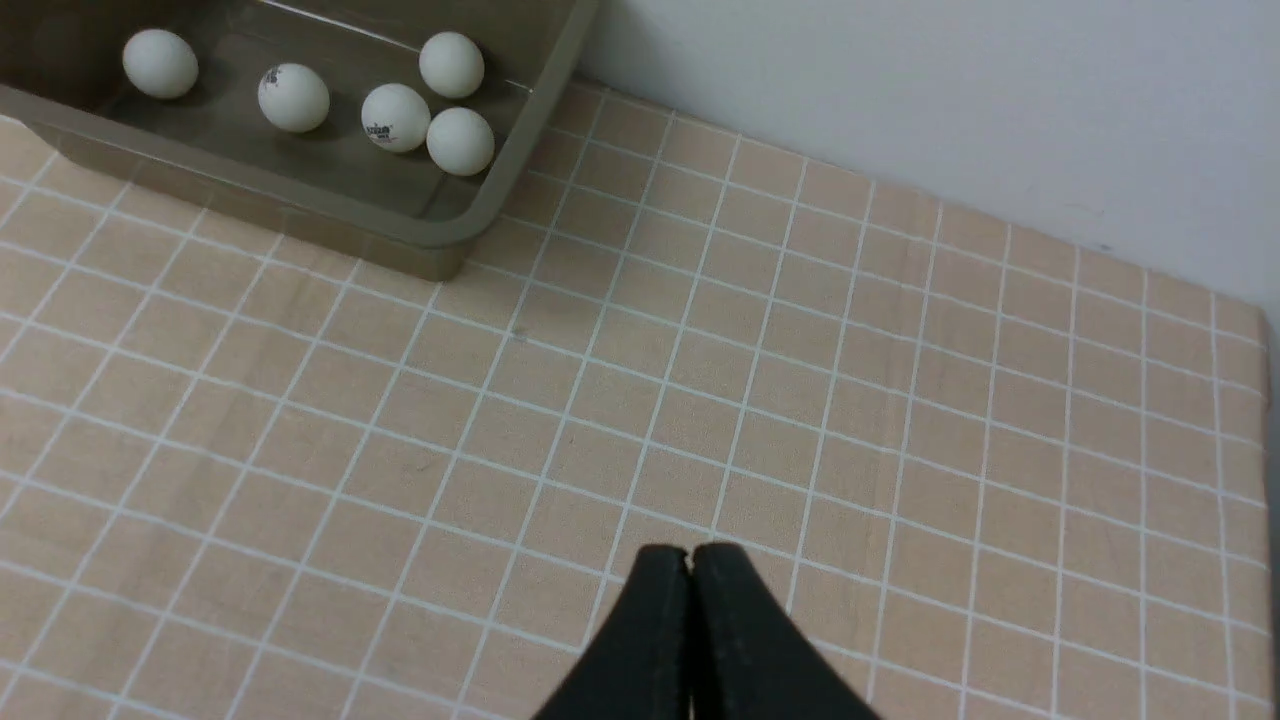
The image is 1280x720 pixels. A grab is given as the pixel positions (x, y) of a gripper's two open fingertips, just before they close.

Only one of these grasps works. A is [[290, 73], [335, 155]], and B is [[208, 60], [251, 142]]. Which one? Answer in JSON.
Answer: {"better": "A", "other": "slips"}

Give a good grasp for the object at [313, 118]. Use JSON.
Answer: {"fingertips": [[247, 124], [348, 108]]}

